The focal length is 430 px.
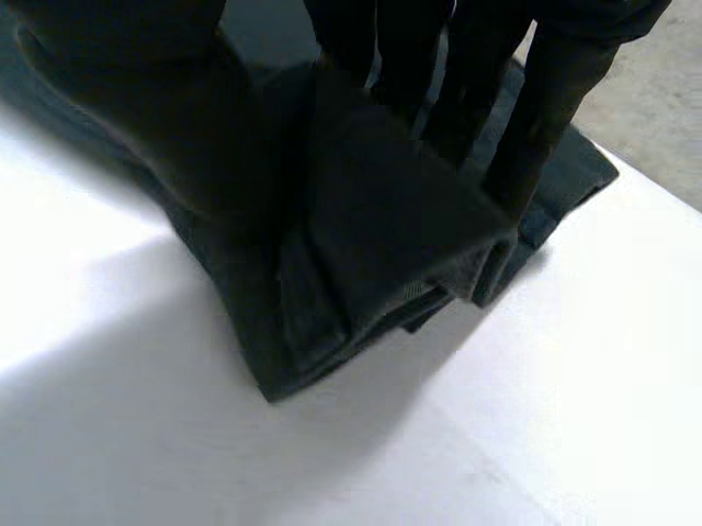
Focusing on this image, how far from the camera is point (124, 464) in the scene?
18.2 cm

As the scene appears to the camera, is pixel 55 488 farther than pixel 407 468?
No

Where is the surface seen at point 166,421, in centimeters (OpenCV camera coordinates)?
(-8.2, 7.3, 19.4)

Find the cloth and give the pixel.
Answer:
[373,252]

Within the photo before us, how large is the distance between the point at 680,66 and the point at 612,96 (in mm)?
68

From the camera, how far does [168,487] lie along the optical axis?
0.595 ft

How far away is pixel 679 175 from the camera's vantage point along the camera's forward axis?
1.671ft

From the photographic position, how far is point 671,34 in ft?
1.548

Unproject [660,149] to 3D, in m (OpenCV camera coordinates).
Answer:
(0.375, -0.132, 0.511)

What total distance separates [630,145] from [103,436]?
608 millimetres

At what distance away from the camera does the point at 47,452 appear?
0.176 m

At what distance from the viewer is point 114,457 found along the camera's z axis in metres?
0.182

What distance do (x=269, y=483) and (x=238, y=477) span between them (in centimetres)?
1.4

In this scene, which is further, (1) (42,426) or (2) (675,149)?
(2) (675,149)

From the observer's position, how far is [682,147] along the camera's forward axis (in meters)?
0.499

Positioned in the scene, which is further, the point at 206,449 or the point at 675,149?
the point at 675,149

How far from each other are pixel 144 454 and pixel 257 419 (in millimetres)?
50

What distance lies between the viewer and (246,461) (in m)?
0.194
